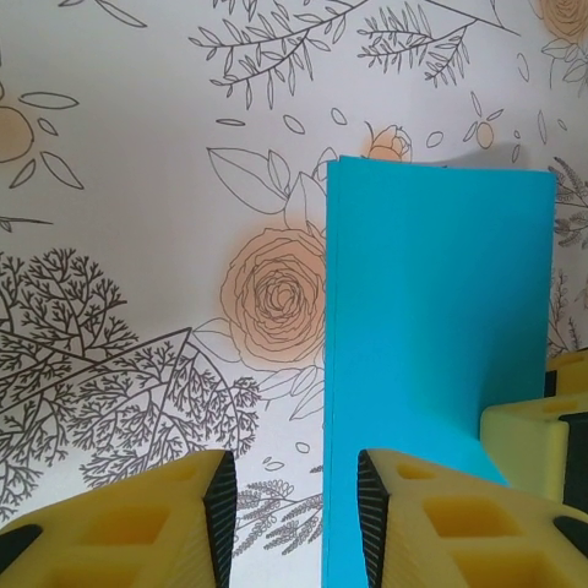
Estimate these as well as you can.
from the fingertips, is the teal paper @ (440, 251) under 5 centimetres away nope
